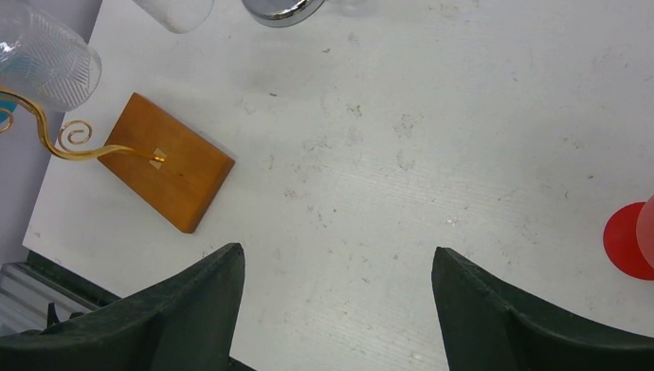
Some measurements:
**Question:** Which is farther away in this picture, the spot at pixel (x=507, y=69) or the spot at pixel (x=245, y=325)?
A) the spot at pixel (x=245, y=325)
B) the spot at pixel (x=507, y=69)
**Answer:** A)

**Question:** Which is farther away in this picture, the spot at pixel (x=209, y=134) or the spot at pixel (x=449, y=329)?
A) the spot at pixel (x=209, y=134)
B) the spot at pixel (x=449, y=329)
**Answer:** A)

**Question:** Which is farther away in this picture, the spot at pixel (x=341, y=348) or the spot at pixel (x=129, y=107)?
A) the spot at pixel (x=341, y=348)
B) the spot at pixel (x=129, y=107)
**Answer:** B)

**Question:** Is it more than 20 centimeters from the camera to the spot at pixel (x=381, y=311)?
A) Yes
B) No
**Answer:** A)

